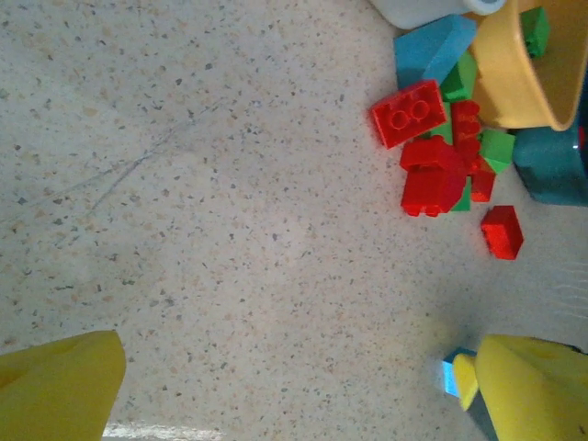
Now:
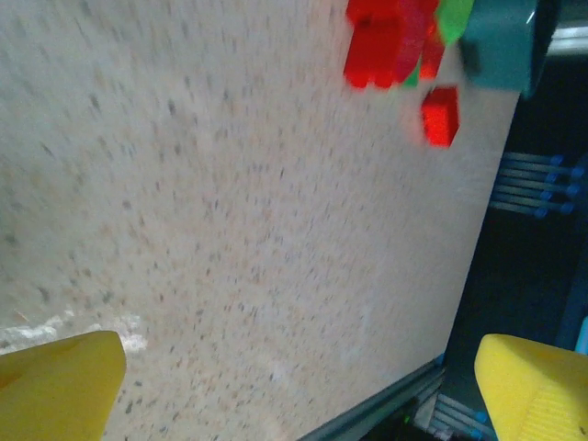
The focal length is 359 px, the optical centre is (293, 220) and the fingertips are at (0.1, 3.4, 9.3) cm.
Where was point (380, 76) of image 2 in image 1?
[430, 208]
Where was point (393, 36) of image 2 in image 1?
[439, 178]
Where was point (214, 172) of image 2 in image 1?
[300, 280]
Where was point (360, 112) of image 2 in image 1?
[418, 233]
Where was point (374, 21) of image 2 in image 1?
[422, 168]
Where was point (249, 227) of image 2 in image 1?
[325, 324]
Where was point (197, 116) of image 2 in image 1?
[291, 242]
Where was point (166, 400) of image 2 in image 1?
out of view
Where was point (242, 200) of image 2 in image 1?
[320, 302]
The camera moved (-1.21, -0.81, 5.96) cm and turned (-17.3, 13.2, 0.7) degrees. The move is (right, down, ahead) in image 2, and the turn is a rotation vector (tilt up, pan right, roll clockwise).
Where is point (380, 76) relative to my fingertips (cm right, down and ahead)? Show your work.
Same point in image 1: (430, 208)
Lens distortion: small
Corrected for the turn = (430, 208) rotated by (17.3, -13.2, -0.7) degrees = (345, 97)
Parallax in x = 345 - 380 = -35 px
Pixels from centre = 345 - 293 = 52 px
Depth = (focal length * move right - pixels from centre * move ahead) / parallax = (359 * (-1.21) - 52 * 5.96) / (-35) = (-434.39 - 309.92) / (-35) = -744.31 / (-35) = 21.3 cm
Right of the camera = (x - centre x) * depth / focal length = (380 - 293) * 21.3 / 359 = 5.2 cm
Down from the camera = (y - centre y) * depth / focal length = (76 - 220) * 21.3 / 359 = -8.5 cm
From the fingertips = (right, down, depth) - fingertips = (5.2, -8.5, 21.3) - (0.1, 3.4, 9.3) = (5.1, -11.9, 12.0) cm
Between the fingers? no
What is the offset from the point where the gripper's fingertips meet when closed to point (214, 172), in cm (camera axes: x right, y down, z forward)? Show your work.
Same point in image 1: (300, 280)
Lens distortion: small
Corrected for the turn = (300, 280) rotated by (17.3, -13.2, -0.7) degrees = (216, 171)
Parallax in x = 216 - 214 = 2 px, too small to triangulate
Depth by eye ~ 15.7 cm
Right of the camera = (x - centre x) * depth / focal length = (214 - 293) * 15.7 / 359 = -3.5 cm
Down from the camera = (y - centre y) * depth / focal length = (172 - 220) * 15.7 / 359 = -2.1 cm
From the fingertips = (right, down, depth) - fingertips = (-3.5, -2.1, 15.7) - (0.1, 3.4, 9.3) = (-3.6, -5.5, 6.4) cm
Between the fingers? no
